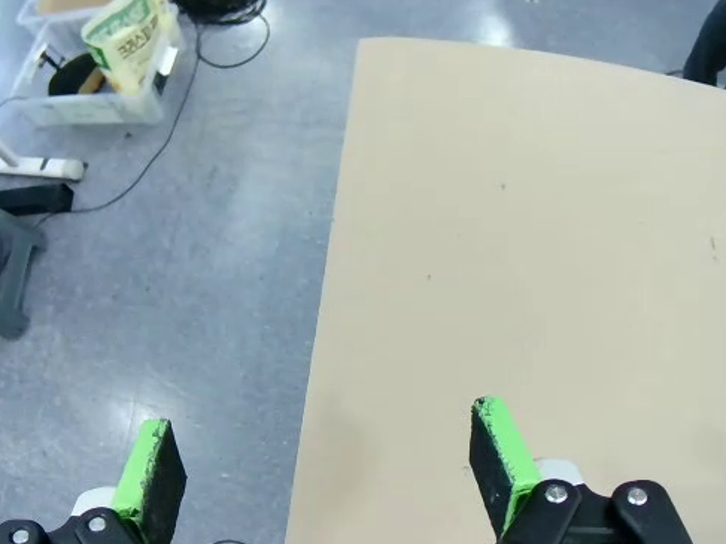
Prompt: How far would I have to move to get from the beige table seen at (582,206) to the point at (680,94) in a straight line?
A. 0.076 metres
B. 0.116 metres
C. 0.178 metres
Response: C

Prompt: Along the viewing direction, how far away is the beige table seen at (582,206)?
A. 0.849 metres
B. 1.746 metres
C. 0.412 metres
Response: C

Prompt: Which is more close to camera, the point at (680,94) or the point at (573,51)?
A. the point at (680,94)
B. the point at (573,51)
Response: A

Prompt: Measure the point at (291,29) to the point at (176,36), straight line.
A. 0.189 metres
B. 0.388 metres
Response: B

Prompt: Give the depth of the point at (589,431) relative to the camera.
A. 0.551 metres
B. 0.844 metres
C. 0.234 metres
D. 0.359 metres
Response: D

